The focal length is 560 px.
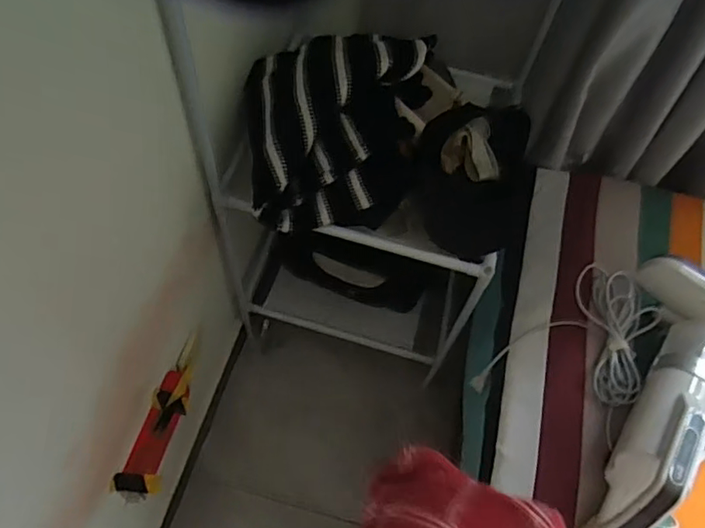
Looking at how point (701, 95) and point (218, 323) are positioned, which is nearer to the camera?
point (701, 95)

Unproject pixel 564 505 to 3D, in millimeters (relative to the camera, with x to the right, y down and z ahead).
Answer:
(288, 327, 766)

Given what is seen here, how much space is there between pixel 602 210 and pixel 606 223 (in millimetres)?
30

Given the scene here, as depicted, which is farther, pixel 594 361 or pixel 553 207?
pixel 553 207

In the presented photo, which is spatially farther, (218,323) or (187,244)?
(218,323)

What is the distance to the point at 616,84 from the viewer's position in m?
0.90

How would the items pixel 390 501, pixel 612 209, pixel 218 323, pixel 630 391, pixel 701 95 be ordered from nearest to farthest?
pixel 390 501 < pixel 630 391 < pixel 701 95 < pixel 612 209 < pixel 218 323

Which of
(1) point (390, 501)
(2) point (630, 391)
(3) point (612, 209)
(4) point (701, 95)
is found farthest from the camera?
(3) point (612, 209)

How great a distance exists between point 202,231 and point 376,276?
48.6cm

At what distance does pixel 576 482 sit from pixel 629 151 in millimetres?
620

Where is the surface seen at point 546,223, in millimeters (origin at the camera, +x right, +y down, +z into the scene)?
(351, -74, 1024)

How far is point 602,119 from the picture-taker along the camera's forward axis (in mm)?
1007

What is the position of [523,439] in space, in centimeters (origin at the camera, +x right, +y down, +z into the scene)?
(25.1, 25.8, 82.9)

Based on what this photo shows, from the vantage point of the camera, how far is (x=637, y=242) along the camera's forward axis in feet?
3.28

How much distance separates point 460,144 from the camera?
89.4cm

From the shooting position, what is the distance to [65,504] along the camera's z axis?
26.00 inches

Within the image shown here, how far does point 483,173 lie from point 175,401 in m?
0.63

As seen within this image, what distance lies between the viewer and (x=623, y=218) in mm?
1028

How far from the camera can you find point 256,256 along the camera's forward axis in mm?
1268

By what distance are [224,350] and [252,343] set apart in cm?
13.1

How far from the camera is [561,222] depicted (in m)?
1.02

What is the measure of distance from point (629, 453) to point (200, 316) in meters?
0.71

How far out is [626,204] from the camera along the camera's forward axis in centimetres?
105.2
